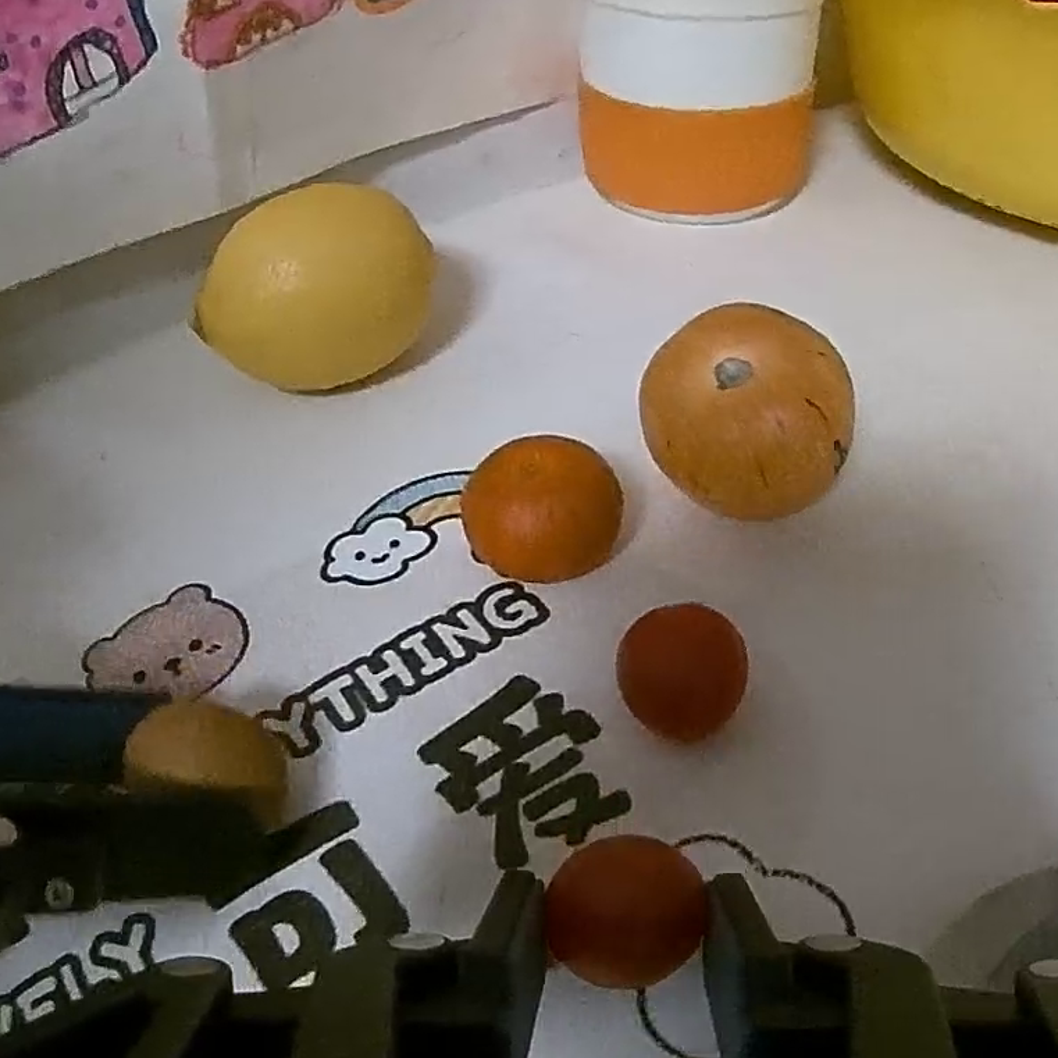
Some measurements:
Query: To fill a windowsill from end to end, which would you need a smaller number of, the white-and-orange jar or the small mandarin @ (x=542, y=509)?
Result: the white-and-orange jar
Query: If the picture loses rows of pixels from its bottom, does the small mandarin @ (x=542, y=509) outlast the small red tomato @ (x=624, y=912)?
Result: yes
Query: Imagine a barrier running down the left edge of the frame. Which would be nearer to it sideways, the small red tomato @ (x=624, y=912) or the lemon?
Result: the lemon
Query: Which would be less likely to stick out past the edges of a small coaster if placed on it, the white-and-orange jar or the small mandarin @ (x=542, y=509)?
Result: the small mandarin
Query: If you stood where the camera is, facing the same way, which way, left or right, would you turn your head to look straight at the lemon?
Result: left
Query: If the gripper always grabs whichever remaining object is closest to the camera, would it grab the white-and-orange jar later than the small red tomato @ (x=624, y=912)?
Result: yes
